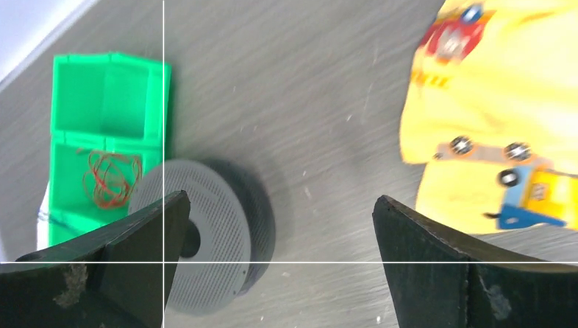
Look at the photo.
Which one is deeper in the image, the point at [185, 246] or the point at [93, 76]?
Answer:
point at [93, 76]
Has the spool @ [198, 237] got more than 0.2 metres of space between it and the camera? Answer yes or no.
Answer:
yes
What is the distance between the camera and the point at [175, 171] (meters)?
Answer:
0.401
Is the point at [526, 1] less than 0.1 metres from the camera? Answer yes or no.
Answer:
no
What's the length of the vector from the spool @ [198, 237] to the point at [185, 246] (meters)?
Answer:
0.023
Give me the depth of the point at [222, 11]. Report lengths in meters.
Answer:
0.438
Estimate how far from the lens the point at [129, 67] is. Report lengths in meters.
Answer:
0.443
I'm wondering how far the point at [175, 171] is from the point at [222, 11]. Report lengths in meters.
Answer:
0.229
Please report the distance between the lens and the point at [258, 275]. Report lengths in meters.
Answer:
0.431
